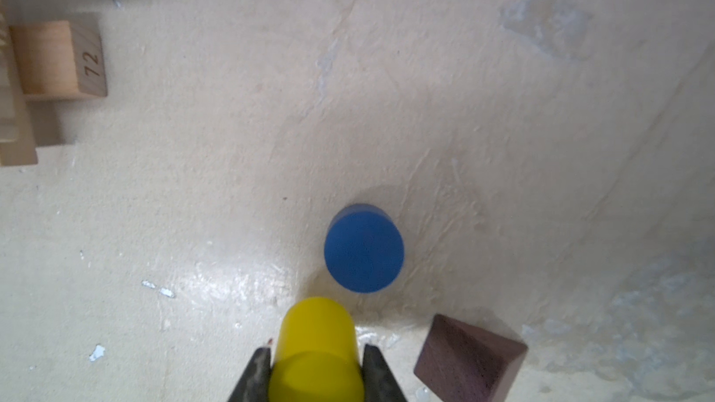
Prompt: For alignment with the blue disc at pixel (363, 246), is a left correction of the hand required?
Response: nope

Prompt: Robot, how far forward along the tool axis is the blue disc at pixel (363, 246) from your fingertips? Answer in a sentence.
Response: Along where the gripper points, the separation between its tips and the blue disc at pixel (363, 246) is 3.0 cm.

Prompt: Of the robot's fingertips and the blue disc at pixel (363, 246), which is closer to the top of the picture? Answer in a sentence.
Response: The blue disc at pixel (363, 246) is closer to the top edge than the robot's fingertips.

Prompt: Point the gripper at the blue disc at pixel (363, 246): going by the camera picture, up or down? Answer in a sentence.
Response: In the camera picture, the jaws need to travel toward the blue disc at pixel (363, 246) by going up.

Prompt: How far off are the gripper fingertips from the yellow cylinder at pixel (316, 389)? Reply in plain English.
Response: Distance from the fingertips to the yellow cylinder at pixel (316, 389): 0.7 cm.

